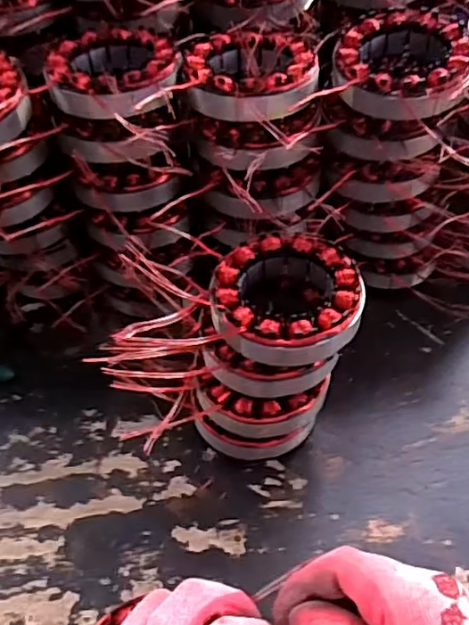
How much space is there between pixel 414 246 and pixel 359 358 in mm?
97

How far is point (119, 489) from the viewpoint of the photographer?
1.258 ft

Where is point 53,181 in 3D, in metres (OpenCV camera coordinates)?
(-0.128, -0.092, 0.411)

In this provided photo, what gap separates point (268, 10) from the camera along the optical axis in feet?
1.375

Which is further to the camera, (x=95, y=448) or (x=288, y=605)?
(x=95, y=448)

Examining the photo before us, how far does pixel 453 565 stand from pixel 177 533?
17.1 cm

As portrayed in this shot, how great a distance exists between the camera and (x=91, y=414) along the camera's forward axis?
42.0 cm

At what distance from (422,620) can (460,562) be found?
0.124 meters

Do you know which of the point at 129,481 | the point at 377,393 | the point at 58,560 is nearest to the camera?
the point at 58,560

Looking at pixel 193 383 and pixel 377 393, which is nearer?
pixel 193 383

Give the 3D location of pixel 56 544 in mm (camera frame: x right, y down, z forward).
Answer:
(-111, 145, 359)

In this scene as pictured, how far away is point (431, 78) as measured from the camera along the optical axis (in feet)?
1.169

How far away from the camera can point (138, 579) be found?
34.7cm

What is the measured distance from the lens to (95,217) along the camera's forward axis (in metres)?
0.424

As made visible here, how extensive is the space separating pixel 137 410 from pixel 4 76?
237 millimetres

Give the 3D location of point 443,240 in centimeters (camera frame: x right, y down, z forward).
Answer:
(16.9, -5.8, 46.6)

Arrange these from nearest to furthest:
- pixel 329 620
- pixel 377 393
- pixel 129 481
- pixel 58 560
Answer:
pixel 329 620 → pixel 58 560 → pixel 129 481 → pixel 377 393

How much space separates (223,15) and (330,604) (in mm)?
413

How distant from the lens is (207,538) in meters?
0.362

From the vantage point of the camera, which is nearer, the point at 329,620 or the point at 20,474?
the point at 329,620

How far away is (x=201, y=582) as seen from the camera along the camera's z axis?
0.906 ft

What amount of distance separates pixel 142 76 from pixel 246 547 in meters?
0.298

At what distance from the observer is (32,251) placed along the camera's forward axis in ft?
1.375
